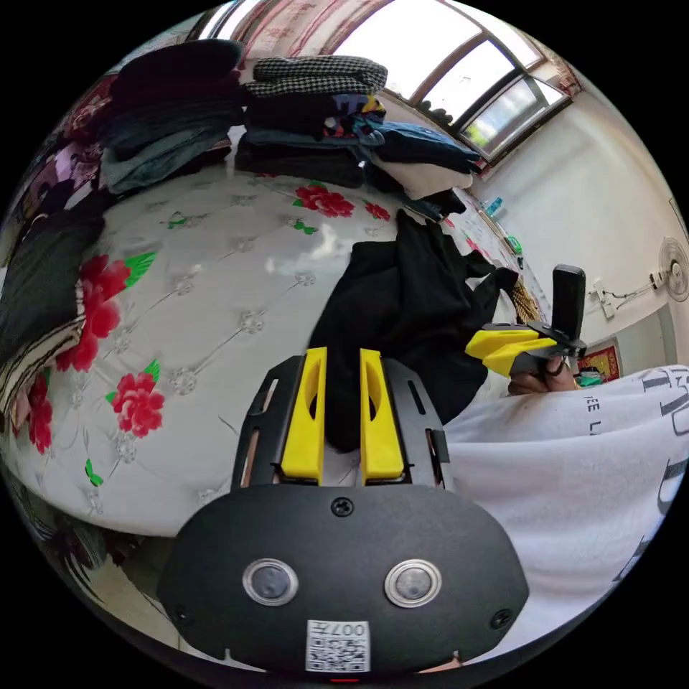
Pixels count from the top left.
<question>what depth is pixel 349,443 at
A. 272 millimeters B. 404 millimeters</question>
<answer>A</answer>
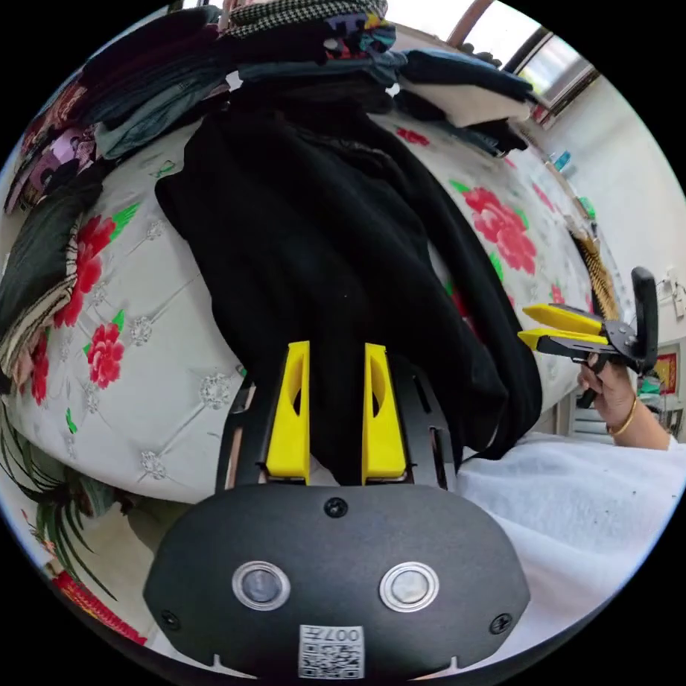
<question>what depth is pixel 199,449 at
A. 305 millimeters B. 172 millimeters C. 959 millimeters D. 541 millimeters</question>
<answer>B</answer>
